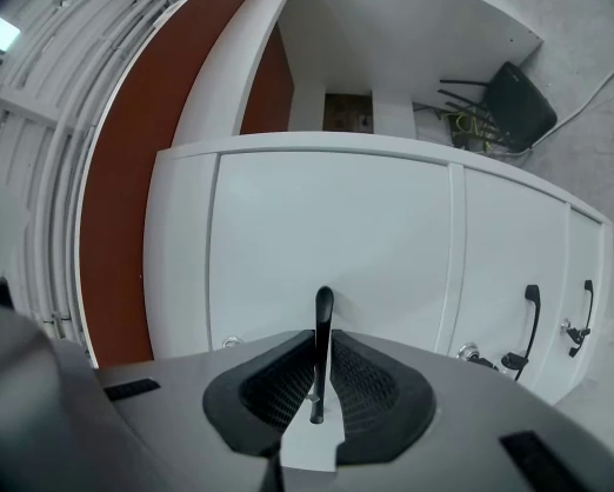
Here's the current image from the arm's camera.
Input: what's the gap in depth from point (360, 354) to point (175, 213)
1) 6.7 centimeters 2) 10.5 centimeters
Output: 1) 6.7 centimeters
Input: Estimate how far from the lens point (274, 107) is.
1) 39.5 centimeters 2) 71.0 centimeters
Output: 1) 39.5 centimeters
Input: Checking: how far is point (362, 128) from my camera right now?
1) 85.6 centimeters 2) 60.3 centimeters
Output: 2) 60.3 centimeters
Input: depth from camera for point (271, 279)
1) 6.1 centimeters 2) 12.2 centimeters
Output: 2) 12.2 centimeters
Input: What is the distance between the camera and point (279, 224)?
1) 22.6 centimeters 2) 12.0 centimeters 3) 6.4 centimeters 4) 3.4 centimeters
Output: 2) 12.0 centimeters
